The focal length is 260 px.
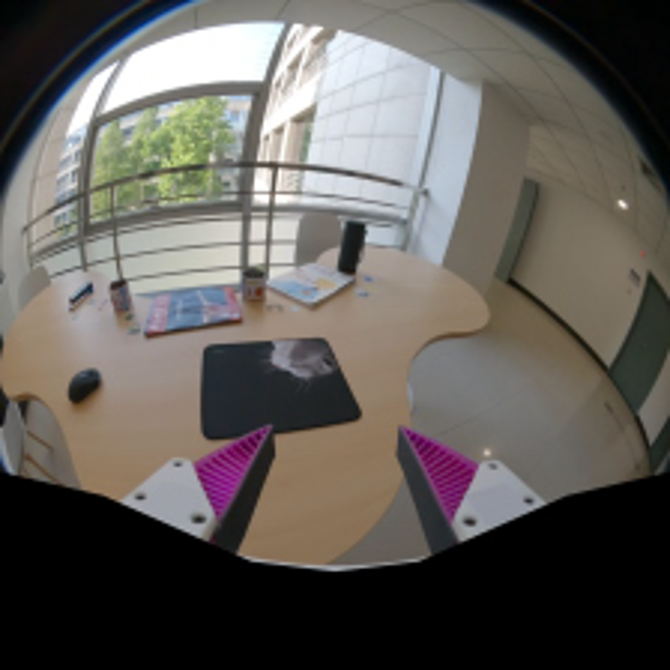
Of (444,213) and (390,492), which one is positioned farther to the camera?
(444,213)

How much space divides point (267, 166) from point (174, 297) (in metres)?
1.384

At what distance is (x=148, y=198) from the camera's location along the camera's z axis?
4.443 feet

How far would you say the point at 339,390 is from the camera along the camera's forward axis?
520mm

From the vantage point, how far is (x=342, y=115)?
2.748 m

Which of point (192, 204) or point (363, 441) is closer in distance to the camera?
point (363, 441)

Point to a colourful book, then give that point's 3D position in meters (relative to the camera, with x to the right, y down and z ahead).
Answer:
(192, 309), at (-0.397, -0.069, 0.651)

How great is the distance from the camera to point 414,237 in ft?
7.755

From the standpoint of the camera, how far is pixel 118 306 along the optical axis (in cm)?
57.2

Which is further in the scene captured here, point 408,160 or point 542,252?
point 542,252

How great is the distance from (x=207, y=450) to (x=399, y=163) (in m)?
2.930

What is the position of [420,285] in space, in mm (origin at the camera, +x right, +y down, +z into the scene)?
(357, -205, 1053)

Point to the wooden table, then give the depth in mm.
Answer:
[360, 312], 787 mm

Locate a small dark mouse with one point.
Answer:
(85, 384)

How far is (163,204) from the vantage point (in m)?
1.459

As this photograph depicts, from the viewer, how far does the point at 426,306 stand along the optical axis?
35.46 inches

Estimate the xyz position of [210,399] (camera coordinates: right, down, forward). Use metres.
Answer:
(-0.233, 0.122, 0.441)

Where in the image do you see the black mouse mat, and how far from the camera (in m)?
(279, 381), 0.513 m

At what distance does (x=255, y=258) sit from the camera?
2.027m

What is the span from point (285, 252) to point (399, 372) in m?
1.748

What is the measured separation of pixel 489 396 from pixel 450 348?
58.8 cm
